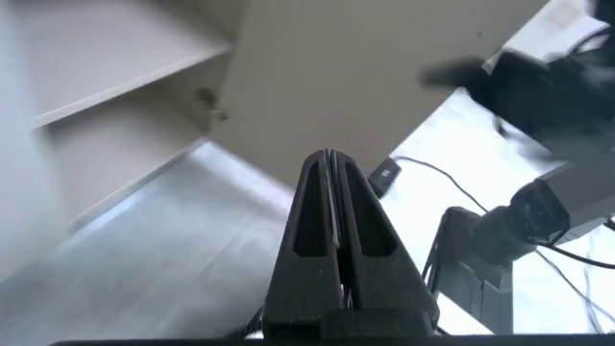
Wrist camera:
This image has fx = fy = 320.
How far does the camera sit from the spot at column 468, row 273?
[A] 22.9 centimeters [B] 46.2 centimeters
B
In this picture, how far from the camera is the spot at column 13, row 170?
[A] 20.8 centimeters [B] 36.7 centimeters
B
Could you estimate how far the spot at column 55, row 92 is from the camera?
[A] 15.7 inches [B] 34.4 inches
A
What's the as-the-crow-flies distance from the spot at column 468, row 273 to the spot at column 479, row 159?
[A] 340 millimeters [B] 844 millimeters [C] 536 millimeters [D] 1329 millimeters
D
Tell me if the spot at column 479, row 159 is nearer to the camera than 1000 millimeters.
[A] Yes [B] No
B
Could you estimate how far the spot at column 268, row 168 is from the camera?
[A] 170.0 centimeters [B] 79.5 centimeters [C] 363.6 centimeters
B
